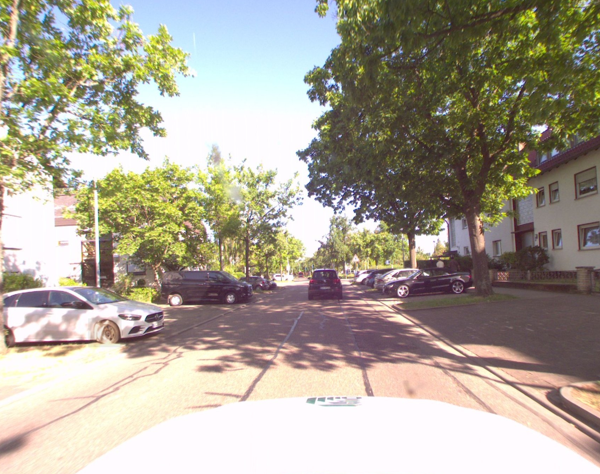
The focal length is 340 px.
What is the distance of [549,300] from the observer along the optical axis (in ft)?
33.7

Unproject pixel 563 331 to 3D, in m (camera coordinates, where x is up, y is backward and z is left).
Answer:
(-1.87, -6.29, -5.30)

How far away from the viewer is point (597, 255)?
1633cm

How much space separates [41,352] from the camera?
26.5 ft

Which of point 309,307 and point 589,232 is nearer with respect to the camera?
point 309,307

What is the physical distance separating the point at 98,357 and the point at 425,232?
2001cm

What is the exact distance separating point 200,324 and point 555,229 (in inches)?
816

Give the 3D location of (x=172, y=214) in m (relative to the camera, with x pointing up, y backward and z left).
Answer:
(1.15, -19.33, 6.81)

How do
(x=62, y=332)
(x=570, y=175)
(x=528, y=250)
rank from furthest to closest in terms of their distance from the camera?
(x=528, y=250) > (x=570, y=175) > (x=62, y=332)

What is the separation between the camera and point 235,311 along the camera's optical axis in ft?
52.6

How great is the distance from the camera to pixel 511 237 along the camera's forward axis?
24.2 metres

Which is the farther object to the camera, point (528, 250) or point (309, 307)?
point (528, 250)

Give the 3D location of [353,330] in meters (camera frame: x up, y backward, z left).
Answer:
(-2.38, -8.58, -1.40)

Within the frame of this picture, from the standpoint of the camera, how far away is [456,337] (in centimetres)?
679

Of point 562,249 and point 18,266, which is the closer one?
point 18,266

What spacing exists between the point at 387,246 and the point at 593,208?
3859 cm

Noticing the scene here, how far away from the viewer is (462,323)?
26.7 feet

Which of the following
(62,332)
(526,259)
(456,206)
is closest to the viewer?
(62,332)

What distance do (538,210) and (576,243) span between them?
3.97m

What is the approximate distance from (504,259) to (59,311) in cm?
2559

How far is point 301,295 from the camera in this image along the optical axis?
21.6 m

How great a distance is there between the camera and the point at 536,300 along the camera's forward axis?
414 inches

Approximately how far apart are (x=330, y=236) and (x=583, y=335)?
5676 centimetres
